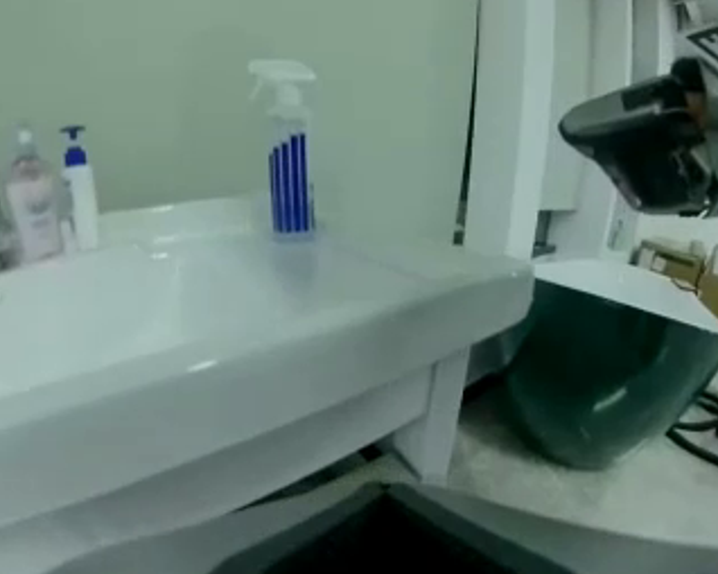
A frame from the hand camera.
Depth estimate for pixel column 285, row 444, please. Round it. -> 22cm
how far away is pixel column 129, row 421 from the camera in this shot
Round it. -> 12cm
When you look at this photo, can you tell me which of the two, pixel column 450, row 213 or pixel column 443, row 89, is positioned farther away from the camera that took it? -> Pixel column 450, row 213
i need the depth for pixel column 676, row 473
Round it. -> 81cm
